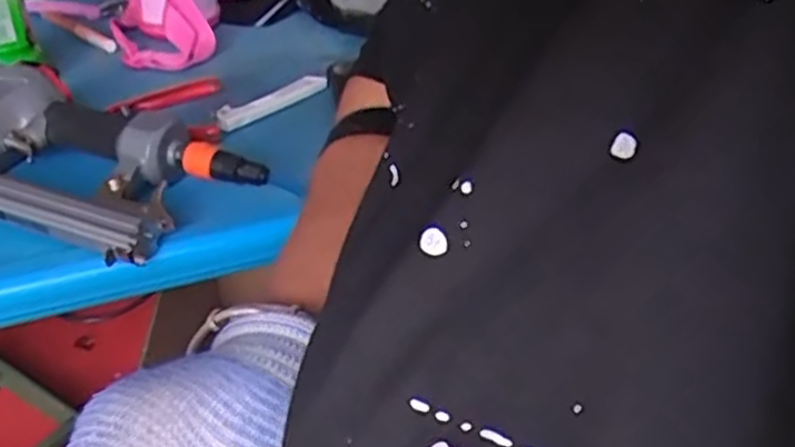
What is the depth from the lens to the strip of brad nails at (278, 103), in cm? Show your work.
Edges: (217, 122), (327, 79)
Physical size across the line of sight ~ 10.8 cm
Apparent size = sqrt((327 - 217)**2 + (122 - 79)**2) = 118 px
Focal length ~ 770 px
Distance = focal length * physical size / apparent size = 770 * 10.8 / 118 = 70.5 cm
